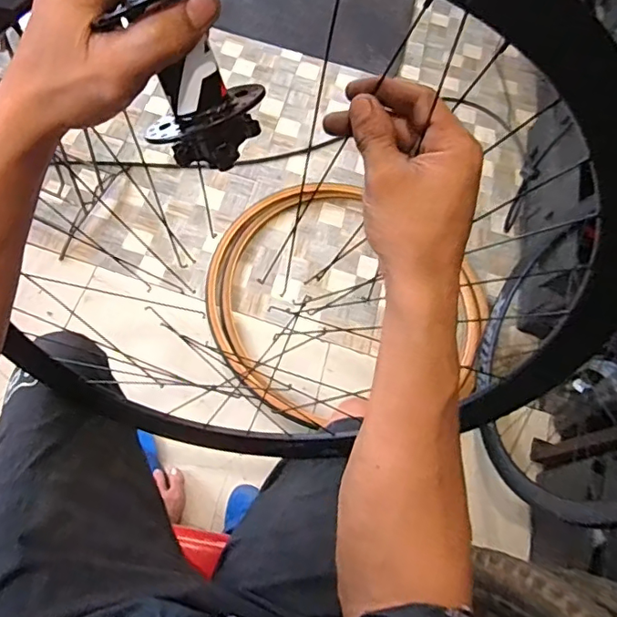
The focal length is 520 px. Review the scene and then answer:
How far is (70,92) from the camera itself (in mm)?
228

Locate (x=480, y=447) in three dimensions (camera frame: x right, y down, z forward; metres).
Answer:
(0.344, 0.274, 1.202)

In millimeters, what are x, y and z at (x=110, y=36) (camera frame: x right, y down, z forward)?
(-87, -120, 208)

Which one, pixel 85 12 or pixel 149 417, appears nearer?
pixel 85 12

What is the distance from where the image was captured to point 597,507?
94.8 cm

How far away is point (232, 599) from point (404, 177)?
18.70 inches

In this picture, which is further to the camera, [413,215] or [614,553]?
[614,553]

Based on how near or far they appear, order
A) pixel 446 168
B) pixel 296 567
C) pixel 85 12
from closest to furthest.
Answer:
pixel 85 12 < pixel 446 168 < pixel 296 567

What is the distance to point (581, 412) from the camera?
47.93 inches

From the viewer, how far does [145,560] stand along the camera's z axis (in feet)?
1.884

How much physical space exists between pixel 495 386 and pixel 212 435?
340 millimetres

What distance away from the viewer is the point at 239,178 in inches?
56.75

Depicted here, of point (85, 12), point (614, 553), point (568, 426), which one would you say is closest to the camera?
point (85, 12)

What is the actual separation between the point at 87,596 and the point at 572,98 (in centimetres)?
59.4

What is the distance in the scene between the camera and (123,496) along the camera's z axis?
1.996ft

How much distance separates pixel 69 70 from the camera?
0.719 ft

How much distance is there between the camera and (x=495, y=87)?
1724 millimetres

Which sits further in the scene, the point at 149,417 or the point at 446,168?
the point at 149,417

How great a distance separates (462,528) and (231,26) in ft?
6.275

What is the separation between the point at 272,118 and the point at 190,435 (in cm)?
111.9

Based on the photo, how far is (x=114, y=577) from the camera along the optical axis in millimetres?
543

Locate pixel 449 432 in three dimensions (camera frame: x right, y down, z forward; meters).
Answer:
(0.086, 0.075, 0.365)

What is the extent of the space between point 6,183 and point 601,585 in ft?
2.846
